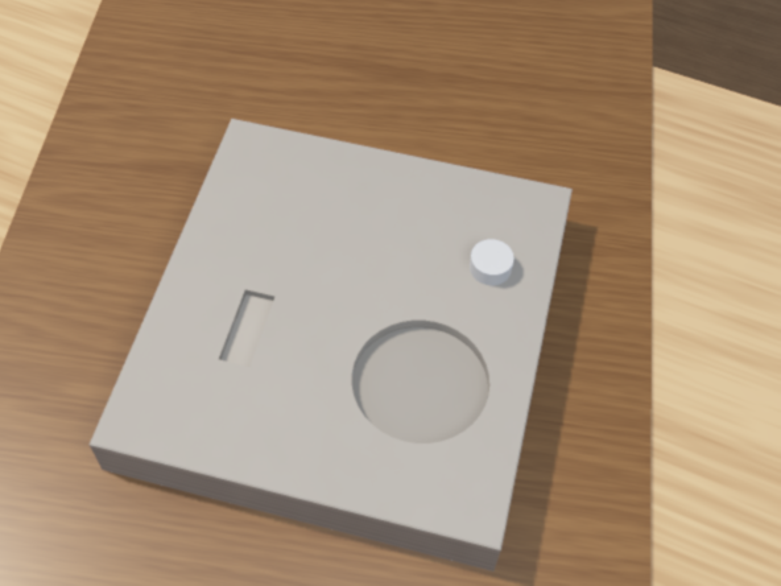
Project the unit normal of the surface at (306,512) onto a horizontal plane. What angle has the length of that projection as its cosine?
roughly 0°
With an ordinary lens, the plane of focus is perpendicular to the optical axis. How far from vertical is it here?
roughly 58°
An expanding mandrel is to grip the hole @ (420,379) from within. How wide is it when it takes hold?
roughly 2 inches
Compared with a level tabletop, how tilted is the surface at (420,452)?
roughly 0°
